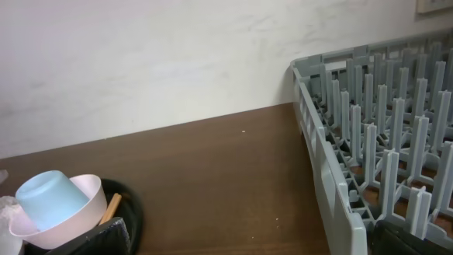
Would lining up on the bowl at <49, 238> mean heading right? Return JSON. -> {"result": false}
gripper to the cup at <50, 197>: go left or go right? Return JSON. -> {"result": "left"}
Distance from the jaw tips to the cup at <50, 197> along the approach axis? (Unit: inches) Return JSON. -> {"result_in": 7.3}
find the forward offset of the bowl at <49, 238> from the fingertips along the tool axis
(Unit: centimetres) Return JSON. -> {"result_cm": 16.1}
